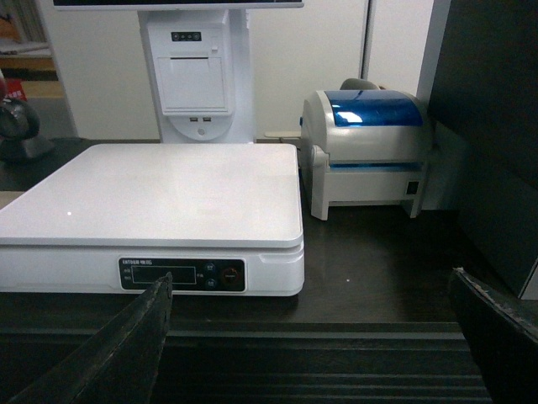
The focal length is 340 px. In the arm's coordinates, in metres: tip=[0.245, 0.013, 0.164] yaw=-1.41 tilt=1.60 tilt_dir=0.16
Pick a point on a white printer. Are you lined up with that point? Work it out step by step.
White printer: at (373, 147)
Where the gripper would land if lowered straight down: below the image
Offset right in the image ≈ 0.124 m
Offset up in the image ≈ 0.383 m
Image right, in the arm's axes = (cos(yaw), sin(yaw)) = (cos(-1.41), sin(-1.41)) = (0.160, -0.987)
Image up, in the arm's axes = (-sin(yaw), cos(yaw)) = (0.987, 0.160)
Move = offset right × image right + offset up × image up = 0.124 × (0.160, -0.987) + 0.383 × (0.987, 0.160) = (0.398, -0.061) m
Target = tip + move = (0.245, 0.013) + (0.398, -0.061) = (0.643, -0.048) m
Distance to move = √(0.398² + (-0.061)²) = 0.403 m
Lined up (within 0.02 m)? 0.403 ≥ 0.02, so no
